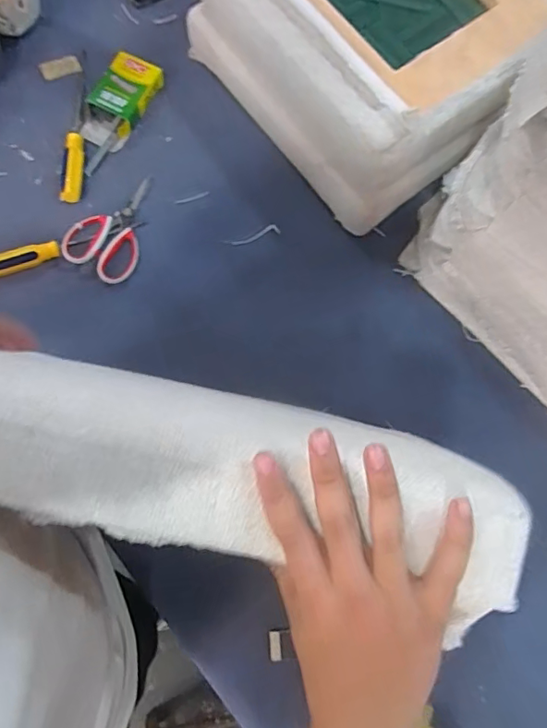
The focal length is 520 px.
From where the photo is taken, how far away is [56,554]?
1.327 ft

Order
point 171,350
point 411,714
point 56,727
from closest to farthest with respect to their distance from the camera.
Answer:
1. point 411,714
2. point 56,727
3. point 171,350

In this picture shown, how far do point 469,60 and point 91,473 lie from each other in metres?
0.799

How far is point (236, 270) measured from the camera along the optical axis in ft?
2.589

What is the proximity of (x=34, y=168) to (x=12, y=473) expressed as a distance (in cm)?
70.0

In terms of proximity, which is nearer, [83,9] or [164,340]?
[164,340]

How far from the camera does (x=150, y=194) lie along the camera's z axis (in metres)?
0.844

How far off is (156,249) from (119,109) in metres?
0.253

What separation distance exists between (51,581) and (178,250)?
549 mm

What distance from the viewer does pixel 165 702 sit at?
4.289 ft

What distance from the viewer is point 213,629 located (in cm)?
66.7

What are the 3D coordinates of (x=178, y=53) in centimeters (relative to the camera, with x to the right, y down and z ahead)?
(-17.0, -53.4, 92.1)

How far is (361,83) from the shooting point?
73.5 cm

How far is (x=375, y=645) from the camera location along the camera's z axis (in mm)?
297

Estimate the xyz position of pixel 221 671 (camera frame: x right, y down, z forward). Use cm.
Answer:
(-7.2, 40.4, 65.0)

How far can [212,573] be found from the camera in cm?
68.5

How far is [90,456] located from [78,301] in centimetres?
52.0

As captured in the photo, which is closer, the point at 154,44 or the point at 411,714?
the point at 411,714

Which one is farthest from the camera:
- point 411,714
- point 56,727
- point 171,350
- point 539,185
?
point 171,350

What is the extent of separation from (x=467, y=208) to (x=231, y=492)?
465 mm

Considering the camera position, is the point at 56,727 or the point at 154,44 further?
the point at 154,44

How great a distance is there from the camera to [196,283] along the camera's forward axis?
0.777 meters

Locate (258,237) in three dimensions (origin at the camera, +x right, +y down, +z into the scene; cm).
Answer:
(-3.0, -19.5, 82.8)
